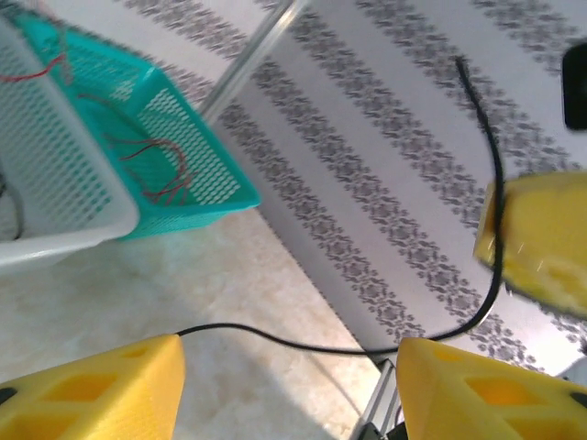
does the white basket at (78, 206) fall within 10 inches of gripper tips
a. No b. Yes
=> a.
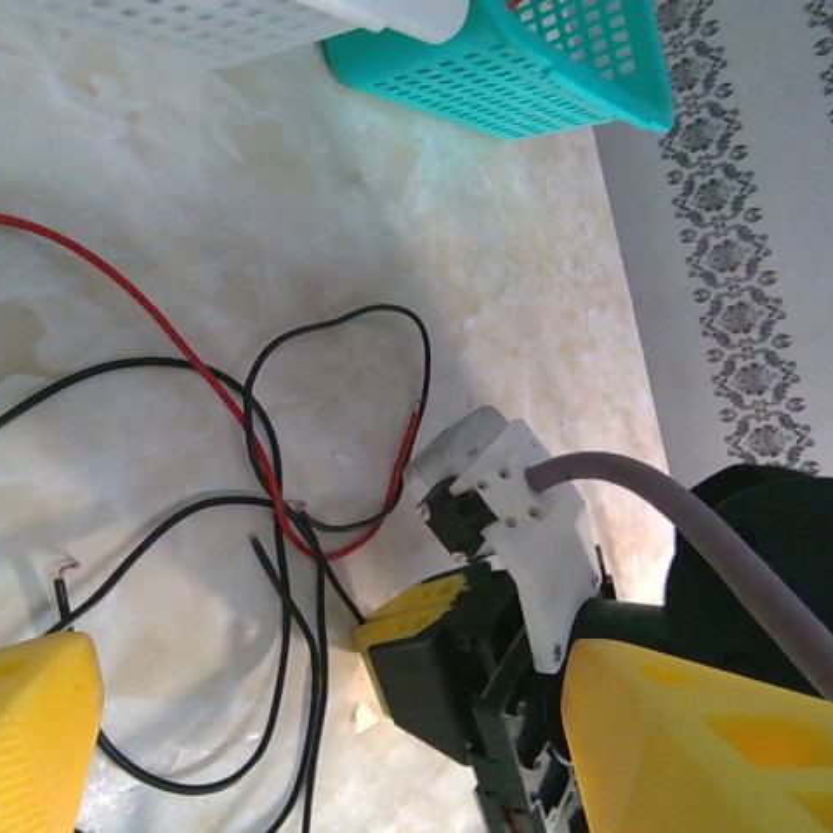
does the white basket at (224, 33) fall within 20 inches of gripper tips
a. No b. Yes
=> b.
